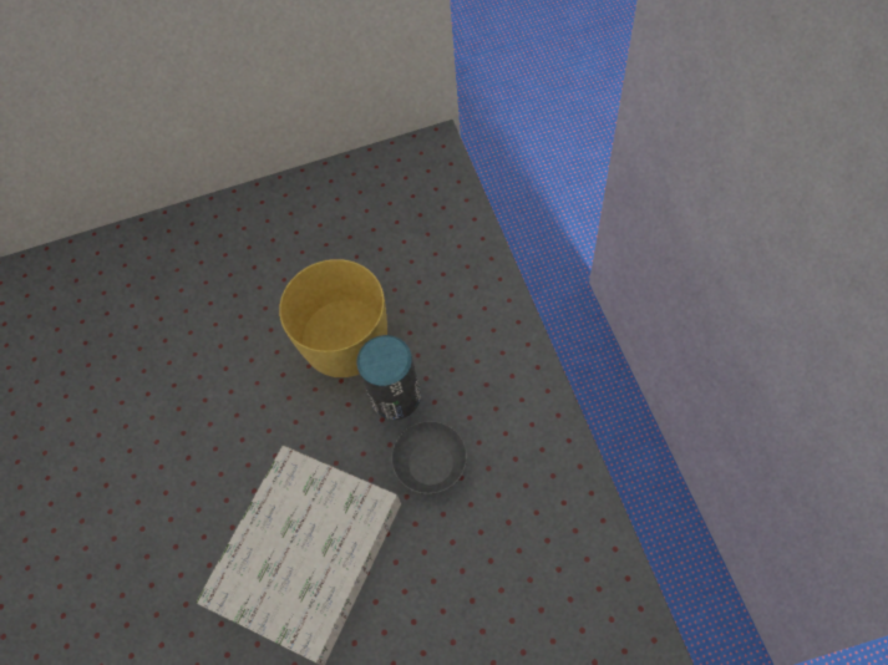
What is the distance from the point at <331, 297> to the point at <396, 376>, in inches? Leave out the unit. 8.9
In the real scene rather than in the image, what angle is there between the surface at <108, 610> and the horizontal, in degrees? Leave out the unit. 0
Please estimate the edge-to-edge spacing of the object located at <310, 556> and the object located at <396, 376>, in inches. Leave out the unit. 3.7
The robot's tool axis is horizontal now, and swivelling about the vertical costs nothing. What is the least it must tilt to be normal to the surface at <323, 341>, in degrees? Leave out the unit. 90
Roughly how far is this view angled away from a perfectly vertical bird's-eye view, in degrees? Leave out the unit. 27
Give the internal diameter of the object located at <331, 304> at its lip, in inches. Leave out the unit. 5.1
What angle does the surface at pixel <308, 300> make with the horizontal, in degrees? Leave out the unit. 84
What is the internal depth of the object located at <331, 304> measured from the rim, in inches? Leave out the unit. 3.6
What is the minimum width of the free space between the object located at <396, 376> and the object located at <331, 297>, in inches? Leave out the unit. 0.6
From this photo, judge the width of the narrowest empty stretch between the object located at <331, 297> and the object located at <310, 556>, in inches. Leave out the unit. 4.5
